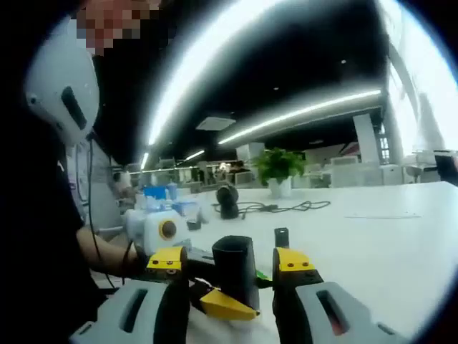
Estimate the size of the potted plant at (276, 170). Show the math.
Real size ≈ 23.2 cm
Endpoints: (257, 159), (291, 179)
Size in pixels = √((291 - 257)² + (179 - 159)²) = 39 px
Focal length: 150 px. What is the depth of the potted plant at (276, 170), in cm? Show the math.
Depth = focal length · real size / size in pixels = 150 · 23.2 / 39 = 89.2 cm
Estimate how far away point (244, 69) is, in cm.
209.2
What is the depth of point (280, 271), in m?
0.07
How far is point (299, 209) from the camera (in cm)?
59.1
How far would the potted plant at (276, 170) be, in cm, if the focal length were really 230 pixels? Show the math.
Depth = focal length · real size / size in pixels = 230 · 23.2 / 39 = 136.8 cm
